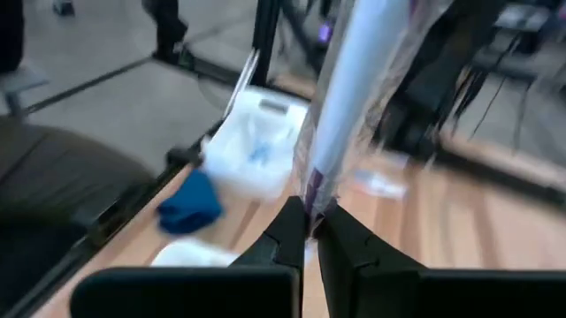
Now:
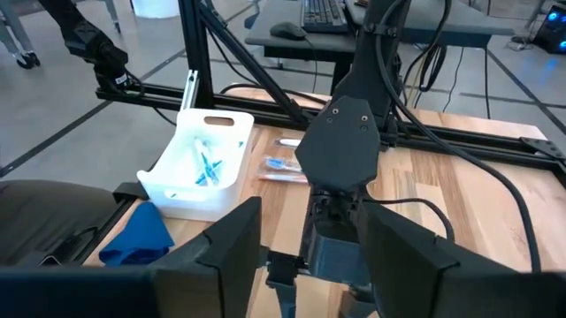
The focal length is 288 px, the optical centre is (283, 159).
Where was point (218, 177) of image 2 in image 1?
[266, 162]
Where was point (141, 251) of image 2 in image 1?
[197, 213]
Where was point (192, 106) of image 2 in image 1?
[246, 87]
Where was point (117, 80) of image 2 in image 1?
[174, 47]
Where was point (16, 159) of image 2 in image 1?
[41, 101]
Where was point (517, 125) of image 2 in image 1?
[550, 171]
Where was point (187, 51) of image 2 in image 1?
[255, 34]
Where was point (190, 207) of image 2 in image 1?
[242, 183]
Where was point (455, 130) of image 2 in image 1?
[491, 162]
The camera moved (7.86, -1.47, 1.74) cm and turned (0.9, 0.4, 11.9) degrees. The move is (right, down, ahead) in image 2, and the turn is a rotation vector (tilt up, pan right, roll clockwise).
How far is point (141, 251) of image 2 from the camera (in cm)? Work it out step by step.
In image 1: (197, 213)
Lens distortion: small
Without the rotation = (197, 213) rotated by (-0.9, -0.4, -11.9) degrees = (208, 235)
Shift in x = 208 - 141 = 67 px
Pixels from centre = 208 - 283 = -75 px
Depth = (focal length * move right - pixels from centre * move ahead) / shift = (288 * 7.86 - (-75) * 1.74) / 67 = (2263.68 - (-130.5)) / 67 = 2394.18 / 67 = 35.7 cm
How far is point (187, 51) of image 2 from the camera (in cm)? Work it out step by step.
In image 1: (255, 34)
Lens distortion: small
Without the rotation = (255, 34) rotated by (-0.9, -0.4, -11.9) degrees = (229, 48)
Shift in x = 229 - 187 = 42 px
Pixels from centre = 229 - 283 = -54 px
Depth = (focal length * move right - pixels from centre * move ahead) / shift = (288 * 7.86 - (-54) * 1.74) / 42 = (2263.68 - (-93.96)) / 42 = 2357.64 / 42 = 56.1 cm
